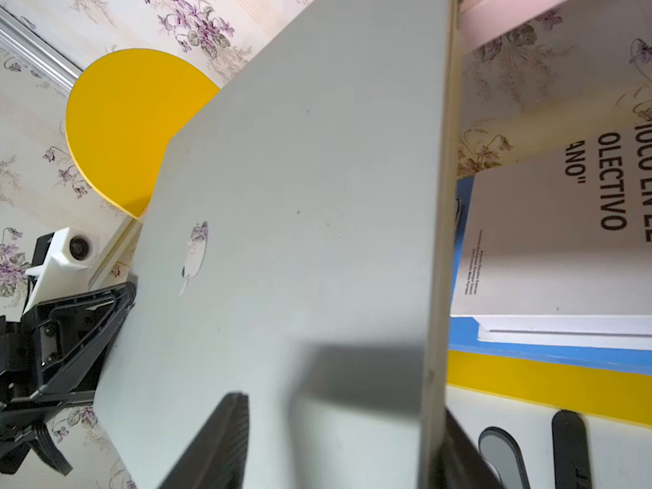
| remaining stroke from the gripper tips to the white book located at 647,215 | 0.160 m |
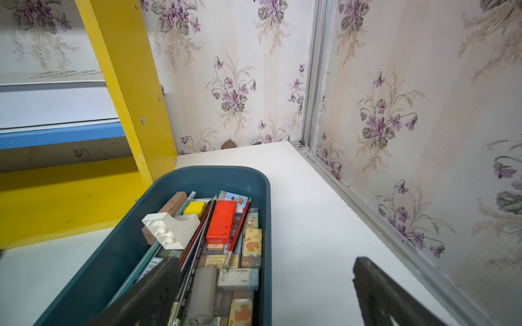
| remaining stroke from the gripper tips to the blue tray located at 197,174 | 0.189 m |
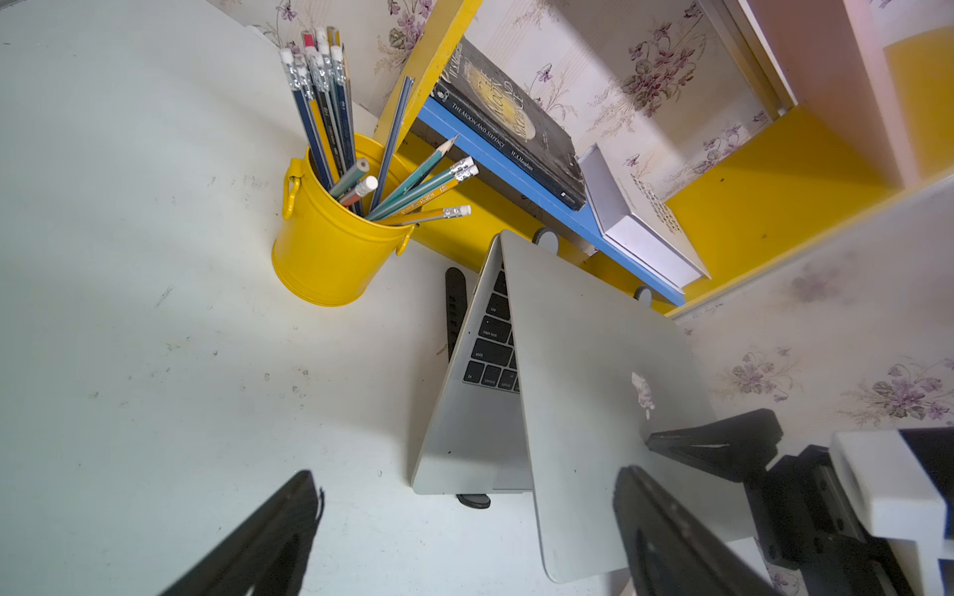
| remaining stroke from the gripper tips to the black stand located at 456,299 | 0.307 m |
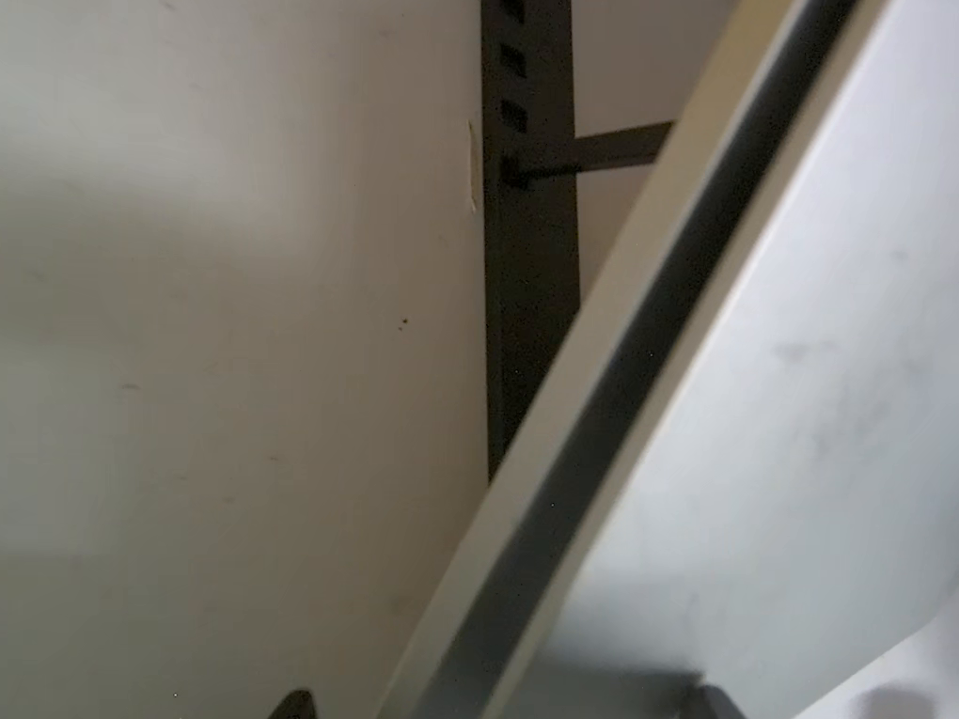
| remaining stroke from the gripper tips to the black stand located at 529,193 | 0.095 m |
